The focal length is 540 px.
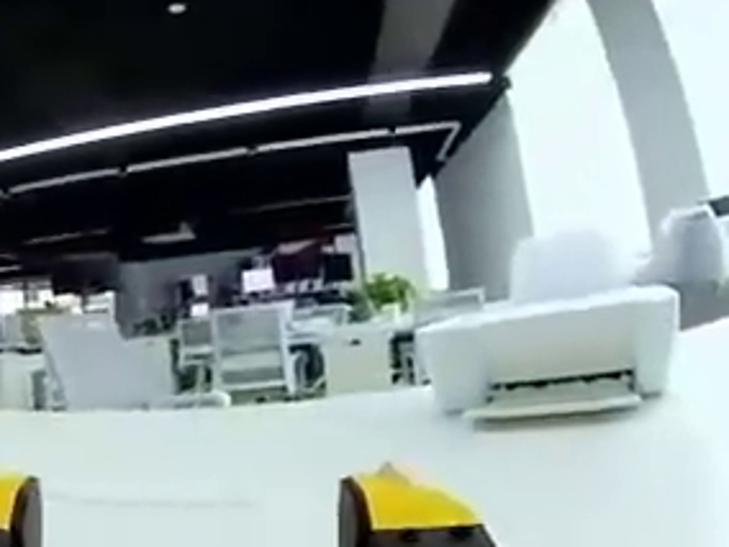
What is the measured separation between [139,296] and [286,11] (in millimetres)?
3278

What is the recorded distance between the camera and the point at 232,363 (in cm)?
315.1

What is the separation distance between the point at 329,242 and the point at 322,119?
1331 mm

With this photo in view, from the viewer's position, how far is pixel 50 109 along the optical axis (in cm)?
349.8

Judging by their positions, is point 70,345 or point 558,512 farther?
point 70,345

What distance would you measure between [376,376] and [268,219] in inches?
113.26

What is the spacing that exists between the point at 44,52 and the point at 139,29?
661mm

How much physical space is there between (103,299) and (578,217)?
12.912 feet

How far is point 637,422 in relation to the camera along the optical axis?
614mm

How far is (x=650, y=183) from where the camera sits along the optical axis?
2.79 meters

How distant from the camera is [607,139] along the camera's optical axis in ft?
10.60

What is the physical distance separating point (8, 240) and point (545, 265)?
5.53 metres

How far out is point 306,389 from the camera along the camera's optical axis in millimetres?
3304

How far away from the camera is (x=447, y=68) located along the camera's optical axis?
4342mm

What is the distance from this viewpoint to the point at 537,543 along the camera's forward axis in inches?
14.86

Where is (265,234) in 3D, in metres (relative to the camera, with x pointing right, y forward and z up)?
(-1.028, 5.565, 0.402)

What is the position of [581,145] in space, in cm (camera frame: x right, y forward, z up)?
(159.6, 357.2, 84.5)

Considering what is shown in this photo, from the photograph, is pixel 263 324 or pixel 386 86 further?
pixel 386 86

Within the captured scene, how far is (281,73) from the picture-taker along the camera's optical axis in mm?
3898

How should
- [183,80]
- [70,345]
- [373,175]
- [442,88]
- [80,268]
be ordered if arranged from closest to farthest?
1. [70,345]
2. [183,80]
3. [80,268]
4. [442,88]
5. [373,175]

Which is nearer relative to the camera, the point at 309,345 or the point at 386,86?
the point at 309,345

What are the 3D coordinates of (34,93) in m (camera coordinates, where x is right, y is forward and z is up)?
(-2.328, 3.226, 1.326)

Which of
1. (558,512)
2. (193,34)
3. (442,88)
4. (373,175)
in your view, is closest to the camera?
(558,512)
